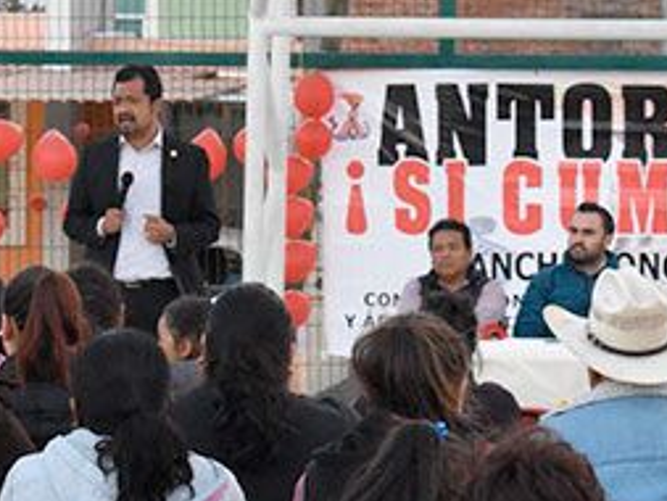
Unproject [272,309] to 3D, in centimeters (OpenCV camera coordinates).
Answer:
(-14, 14, 619)

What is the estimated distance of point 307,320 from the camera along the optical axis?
1192 cm

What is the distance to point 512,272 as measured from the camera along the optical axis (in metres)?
11.8

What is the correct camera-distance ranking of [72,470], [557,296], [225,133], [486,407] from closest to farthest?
[72,470]
[486,407]
[557,296]
[225,133]

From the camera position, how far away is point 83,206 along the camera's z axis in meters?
11.2

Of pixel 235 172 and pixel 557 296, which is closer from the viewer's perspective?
pixel 557 296

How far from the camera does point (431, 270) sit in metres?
11.7

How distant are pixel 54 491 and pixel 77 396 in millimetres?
216

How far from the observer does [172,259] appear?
438 inches

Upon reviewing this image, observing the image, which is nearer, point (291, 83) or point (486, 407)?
point (486, 407)

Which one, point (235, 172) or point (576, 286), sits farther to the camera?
point (235, 172)

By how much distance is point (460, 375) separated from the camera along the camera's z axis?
5892 millimetres

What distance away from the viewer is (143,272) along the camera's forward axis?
1110 centimetres

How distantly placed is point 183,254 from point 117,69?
1.54m

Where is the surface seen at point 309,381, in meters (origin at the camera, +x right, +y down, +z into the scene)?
(-0.11, 0.61, 12.24)

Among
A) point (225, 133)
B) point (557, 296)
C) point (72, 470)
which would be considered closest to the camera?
point (72, 470)

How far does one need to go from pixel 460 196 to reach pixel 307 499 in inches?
257

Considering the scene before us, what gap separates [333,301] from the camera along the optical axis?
472 inches

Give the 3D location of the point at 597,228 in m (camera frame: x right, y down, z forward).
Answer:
(1.11, -0.09, 10.98)

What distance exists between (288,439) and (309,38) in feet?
18.8

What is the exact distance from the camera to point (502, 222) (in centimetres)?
1187

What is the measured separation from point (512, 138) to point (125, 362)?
6704mm

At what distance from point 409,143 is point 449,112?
24cm
